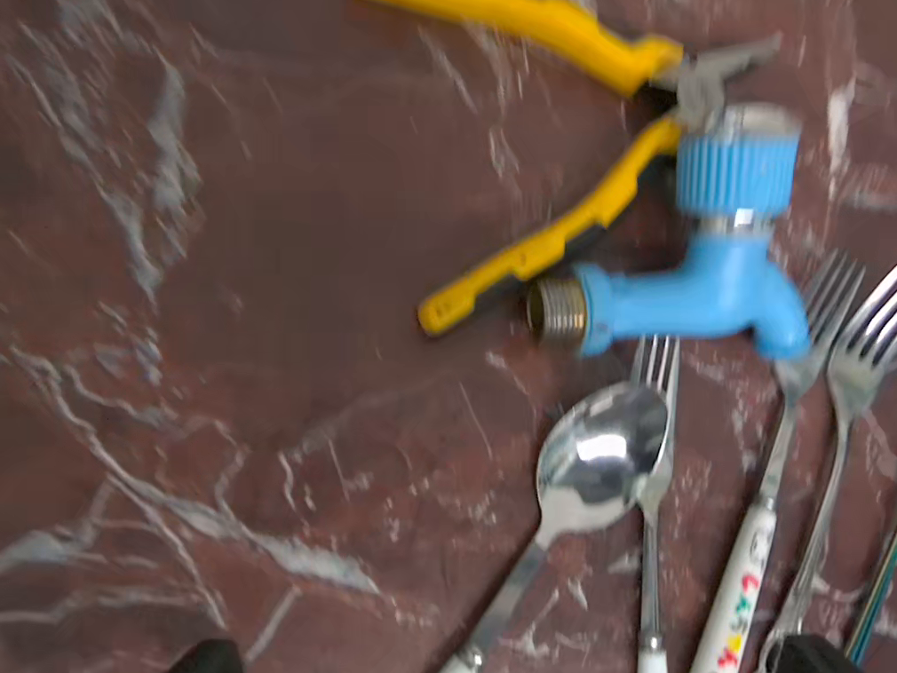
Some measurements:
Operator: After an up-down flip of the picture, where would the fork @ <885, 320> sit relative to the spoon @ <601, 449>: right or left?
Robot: right
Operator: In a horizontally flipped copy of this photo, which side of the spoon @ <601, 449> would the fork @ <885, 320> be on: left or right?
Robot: left
